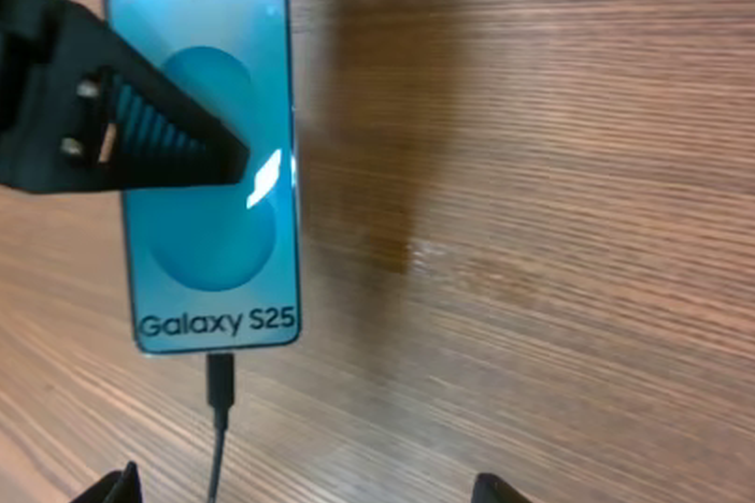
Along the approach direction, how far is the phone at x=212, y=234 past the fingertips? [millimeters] 136
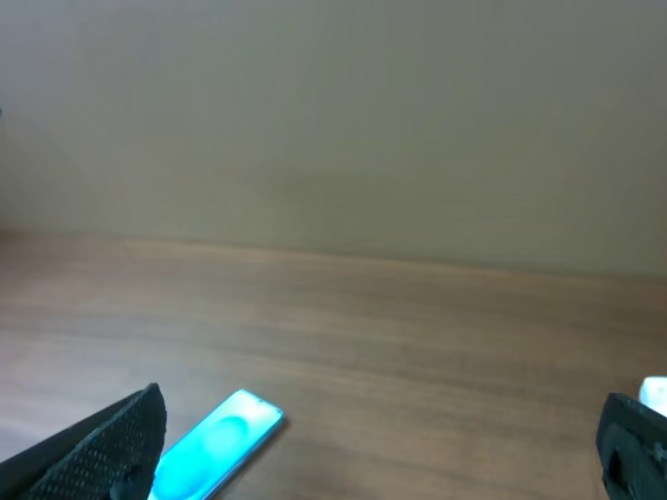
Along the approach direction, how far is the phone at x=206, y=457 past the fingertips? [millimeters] 210
